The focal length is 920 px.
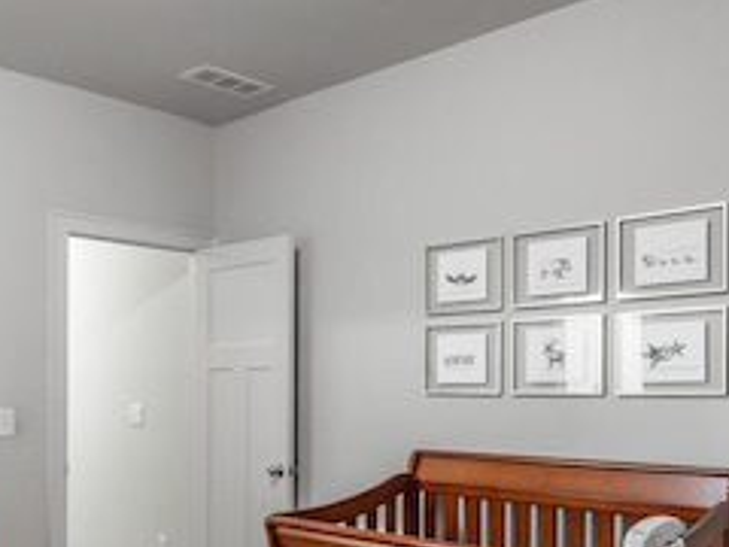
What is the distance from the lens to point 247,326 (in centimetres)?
417

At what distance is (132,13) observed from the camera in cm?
334

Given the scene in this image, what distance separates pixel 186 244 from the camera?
4442 mm

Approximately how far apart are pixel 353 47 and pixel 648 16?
111 cm

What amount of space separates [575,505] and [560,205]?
1.03 meters

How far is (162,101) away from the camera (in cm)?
429

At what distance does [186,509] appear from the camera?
4.57 m

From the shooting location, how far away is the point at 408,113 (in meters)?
3.79

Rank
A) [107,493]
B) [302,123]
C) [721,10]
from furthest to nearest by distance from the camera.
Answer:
[107,493] → [302,123] → [721,10]

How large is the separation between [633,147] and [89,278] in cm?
349

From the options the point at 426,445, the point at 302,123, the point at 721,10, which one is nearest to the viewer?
the point at 721,10

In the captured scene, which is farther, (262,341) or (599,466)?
(262,341)

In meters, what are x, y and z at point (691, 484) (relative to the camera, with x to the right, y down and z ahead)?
(0.96, 0.63, 2.67)

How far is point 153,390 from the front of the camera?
16.2ft

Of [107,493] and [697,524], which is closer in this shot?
[697,524]

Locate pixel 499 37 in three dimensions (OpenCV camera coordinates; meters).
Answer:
(0.49, -0.83, 3.50)

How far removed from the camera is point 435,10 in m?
3.33

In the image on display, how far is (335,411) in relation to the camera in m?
3.90

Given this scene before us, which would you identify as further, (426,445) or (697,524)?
(426,445)

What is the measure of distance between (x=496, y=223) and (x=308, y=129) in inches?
45.5

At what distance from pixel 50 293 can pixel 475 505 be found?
202 cm

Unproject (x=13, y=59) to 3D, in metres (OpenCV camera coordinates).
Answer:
(-1.40, -0.83, 3.80)

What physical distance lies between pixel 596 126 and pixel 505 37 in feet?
1.76
